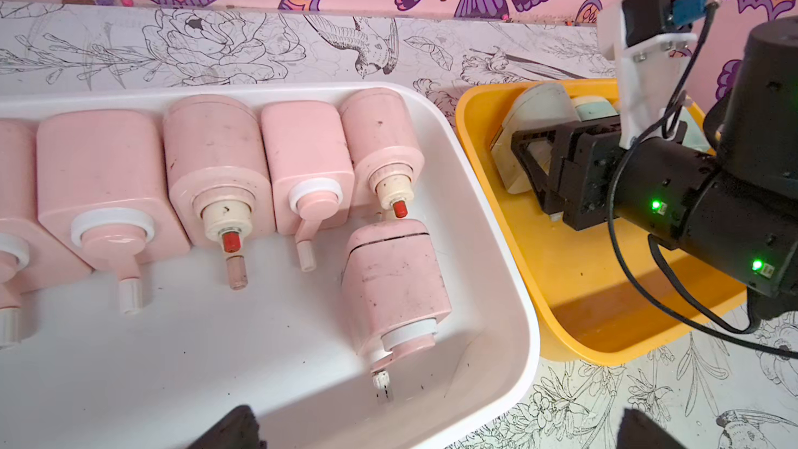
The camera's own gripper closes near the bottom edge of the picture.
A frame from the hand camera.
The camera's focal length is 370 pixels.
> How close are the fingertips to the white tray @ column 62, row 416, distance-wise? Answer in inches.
Around 9.6 inches.
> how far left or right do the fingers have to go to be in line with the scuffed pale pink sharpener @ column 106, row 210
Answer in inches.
Left: 6.8 inches.
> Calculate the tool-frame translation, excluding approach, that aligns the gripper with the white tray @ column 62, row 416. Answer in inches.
Left: 8.3 inches; down: 3.8 inches.
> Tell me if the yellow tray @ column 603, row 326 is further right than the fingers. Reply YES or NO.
YES.
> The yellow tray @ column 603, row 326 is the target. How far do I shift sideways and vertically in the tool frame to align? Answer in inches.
Right: 6.1 inches; down: 5.9 inches.
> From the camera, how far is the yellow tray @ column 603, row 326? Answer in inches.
Around 13.5 inches.
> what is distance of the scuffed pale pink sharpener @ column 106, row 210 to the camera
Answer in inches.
Around 7.5 inches.
